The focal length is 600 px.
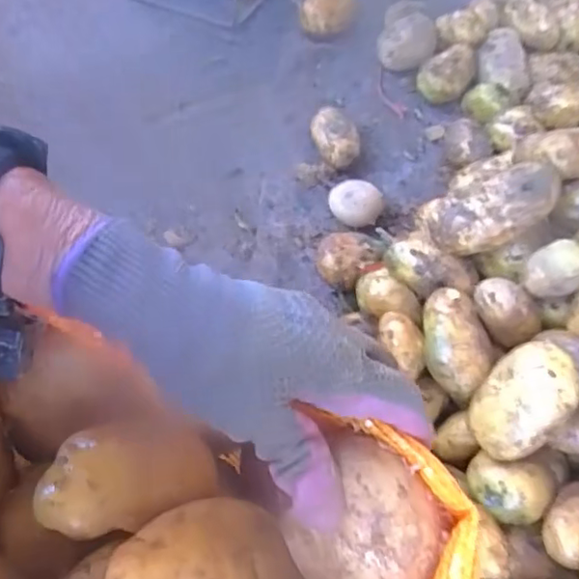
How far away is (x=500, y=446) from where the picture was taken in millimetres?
544

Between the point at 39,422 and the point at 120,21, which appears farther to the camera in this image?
the point at 120,21

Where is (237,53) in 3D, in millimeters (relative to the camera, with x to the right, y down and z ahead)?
(-91, -402, 1037)

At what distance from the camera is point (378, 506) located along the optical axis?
247mm

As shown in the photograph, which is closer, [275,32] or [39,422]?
[39,422]

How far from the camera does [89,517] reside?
27.4cm

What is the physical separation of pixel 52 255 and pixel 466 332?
0.47 meters

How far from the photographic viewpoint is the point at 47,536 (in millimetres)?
316

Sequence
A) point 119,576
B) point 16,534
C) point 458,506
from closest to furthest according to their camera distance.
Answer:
1. point 119,576
2. point 458,506
3. point 16,534

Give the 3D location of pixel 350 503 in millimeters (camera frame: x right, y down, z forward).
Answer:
(25, 89, 250)

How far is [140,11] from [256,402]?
3.377ft

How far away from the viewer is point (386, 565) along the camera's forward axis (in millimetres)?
245

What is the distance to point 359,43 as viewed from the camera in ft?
3.46

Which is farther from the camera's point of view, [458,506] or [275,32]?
[275,32]

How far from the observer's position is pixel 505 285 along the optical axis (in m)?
0.60

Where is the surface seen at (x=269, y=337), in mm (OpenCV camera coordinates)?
(-8, 19, 236)

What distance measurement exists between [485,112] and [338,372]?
78.4cm

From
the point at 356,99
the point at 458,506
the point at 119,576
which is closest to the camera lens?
the point at 119,576

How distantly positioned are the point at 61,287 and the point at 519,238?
1.808ft

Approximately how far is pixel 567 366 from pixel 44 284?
1.462 feet

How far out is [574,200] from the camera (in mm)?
655

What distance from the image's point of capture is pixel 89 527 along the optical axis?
0.904 ft

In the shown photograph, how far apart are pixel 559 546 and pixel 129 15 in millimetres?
1028
